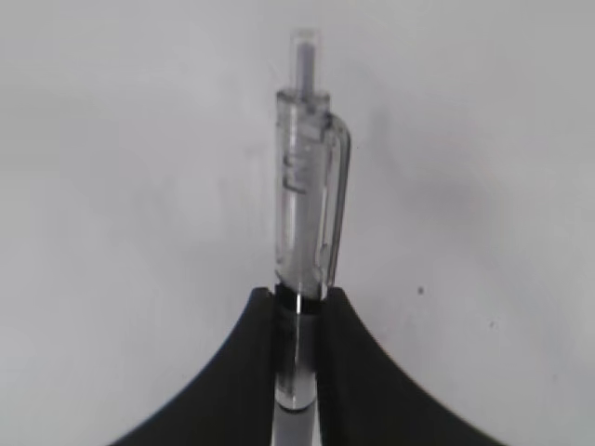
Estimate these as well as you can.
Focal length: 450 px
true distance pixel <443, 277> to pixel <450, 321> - 0.019 m
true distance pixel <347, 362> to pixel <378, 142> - 0.102 m
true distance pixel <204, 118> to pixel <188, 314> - 0.081 m
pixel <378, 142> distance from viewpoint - 0.168 m
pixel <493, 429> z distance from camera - 0.186 m
